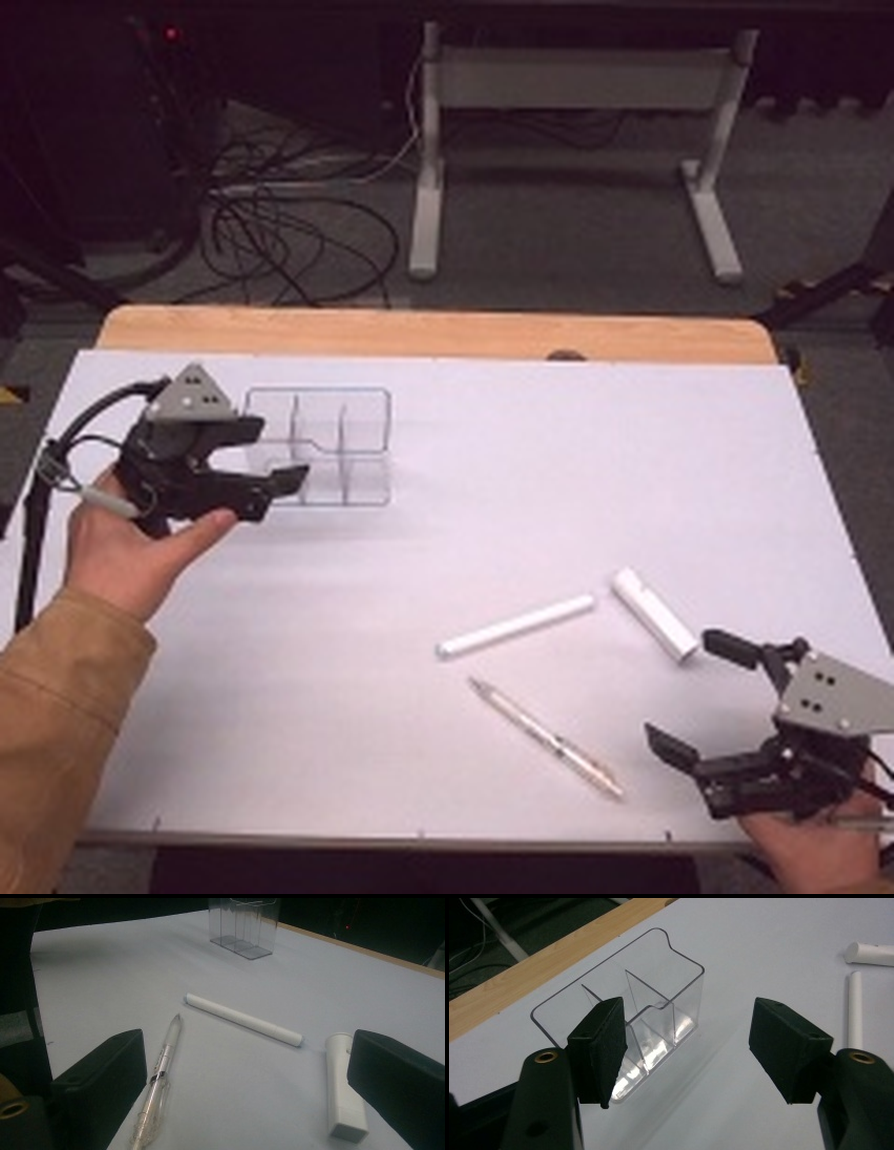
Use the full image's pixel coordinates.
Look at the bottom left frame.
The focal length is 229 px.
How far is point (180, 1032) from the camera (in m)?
0.237
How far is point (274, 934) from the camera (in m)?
0.395
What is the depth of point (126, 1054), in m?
0.072
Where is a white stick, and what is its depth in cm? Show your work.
Pixel: (244, 1020)
Edge pixels: (185, 998), (301, 1041)
Apparent span = √((301 - 185)² + (1041 - 998)²) = 124 px
True span ≈ 13.9 cm
Depth = focal length · true span / apparent span = 229 · 13.9 / 124 = 25.7 cm
